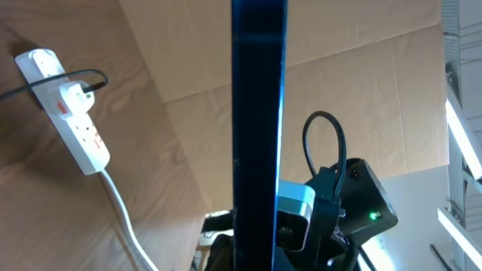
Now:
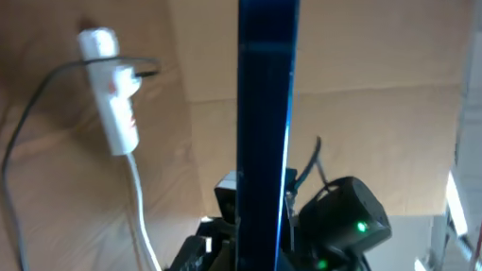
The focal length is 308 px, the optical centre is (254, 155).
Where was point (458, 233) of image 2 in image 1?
[475, 177]
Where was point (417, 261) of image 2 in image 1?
[439, 212]
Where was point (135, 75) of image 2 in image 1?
[85, 89]
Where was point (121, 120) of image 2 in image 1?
[84, 138]
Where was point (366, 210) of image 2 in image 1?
moved
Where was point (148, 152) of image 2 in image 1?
[127, 164]
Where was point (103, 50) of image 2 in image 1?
[46, 70]
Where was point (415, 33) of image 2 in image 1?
out of view
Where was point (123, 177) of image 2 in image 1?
[102, 195]
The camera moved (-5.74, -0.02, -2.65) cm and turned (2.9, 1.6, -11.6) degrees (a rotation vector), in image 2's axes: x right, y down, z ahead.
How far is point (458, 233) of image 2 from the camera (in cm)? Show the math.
Same point in image 1: (475, 177)
Lens distortion: small
Without the rotation = (475, 177) rotated by (-2.9, -1.6, 11.6) degrees = (454, 235)
Parallax in x = 454 - 458 = -4 px, too small to triangulate
Depth by eye ≈ 337.1 cm
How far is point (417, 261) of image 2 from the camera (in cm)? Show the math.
Same point in image 1: (439, 212)
Lens distortion: small
Without the rotation = (439, 212) rotated by (-2.9, -1.6, 11.6) degrees = (413, 262)
Parallax in x = 413 - 417 = -4 px, too small to triangulate
Depth by eye ≈ 373.0 cm
